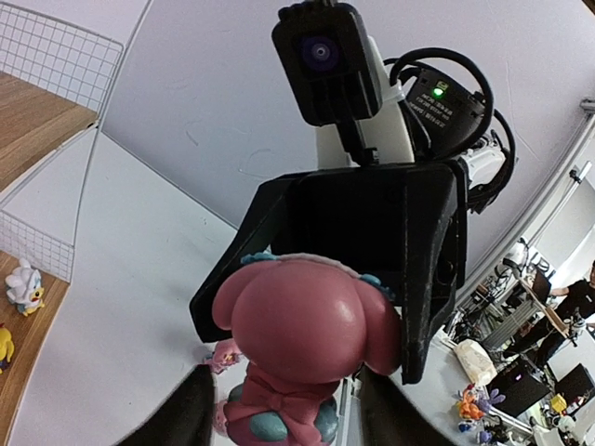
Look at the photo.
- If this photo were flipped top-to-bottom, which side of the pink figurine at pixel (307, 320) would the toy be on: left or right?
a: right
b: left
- b
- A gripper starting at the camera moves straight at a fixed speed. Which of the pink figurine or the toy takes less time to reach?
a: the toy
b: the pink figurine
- b
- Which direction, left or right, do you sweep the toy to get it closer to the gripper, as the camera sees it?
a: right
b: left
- a
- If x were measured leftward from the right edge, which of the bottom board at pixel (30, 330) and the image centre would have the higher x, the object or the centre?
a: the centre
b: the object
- b
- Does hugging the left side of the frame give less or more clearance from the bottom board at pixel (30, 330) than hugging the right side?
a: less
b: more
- a
